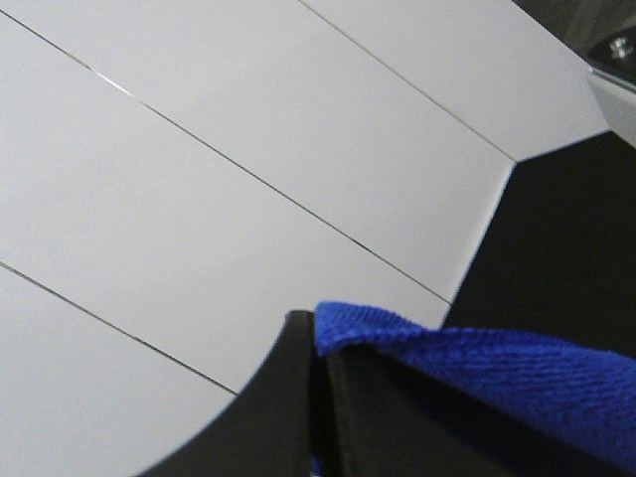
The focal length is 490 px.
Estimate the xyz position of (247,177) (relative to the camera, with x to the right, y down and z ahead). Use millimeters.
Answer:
(-150, -87, 1078)

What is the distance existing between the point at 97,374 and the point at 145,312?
0.443 ft

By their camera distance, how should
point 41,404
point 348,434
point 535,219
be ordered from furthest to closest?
point 535,219
point 41,404
point 348,434

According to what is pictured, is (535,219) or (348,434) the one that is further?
(535,219)

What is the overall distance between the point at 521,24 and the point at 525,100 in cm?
21.4

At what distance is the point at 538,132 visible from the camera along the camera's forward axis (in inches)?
51.41

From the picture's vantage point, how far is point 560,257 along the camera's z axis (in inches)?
36.33

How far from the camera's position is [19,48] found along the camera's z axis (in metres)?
0.940

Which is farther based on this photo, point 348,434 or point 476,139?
point 476,139

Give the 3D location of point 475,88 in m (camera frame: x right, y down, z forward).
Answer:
(0.410, -0.329, 1.267)

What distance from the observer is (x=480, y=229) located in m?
1.235

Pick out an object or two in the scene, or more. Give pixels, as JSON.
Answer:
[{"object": "towel", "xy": [497, 373]}]

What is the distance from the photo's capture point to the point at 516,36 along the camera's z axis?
1.325 meters

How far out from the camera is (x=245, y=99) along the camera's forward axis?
1087mm

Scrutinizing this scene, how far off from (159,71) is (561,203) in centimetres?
87.6

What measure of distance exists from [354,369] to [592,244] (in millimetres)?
916

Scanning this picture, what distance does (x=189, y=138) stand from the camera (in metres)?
1.042

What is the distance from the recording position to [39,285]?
91.1 centimetres
